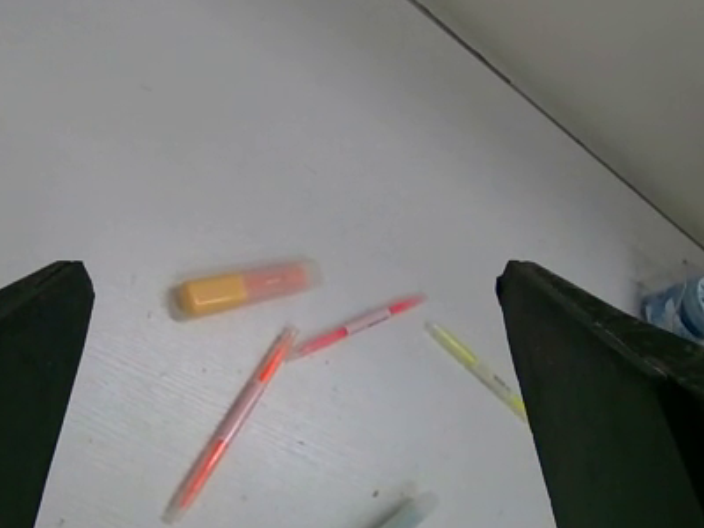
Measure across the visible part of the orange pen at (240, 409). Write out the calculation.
True span ~ 15.2 cm
Endpoints: (168, 521), (293, 329)
Apparent span = sqrt((293 - 168)**2 + (521 - 329)**2) = 229 px
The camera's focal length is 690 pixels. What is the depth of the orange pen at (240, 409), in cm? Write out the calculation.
Depth = focal length * true span / apparent span = 690 * 15.2 / 229 = 45.8 cm
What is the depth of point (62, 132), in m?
0.457
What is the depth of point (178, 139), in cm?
50.9
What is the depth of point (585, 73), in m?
0.793
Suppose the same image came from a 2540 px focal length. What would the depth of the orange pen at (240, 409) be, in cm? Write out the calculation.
Depth = focal length * true span / apparent span = 2540 * 15.2 / 229 = 168.6 cm
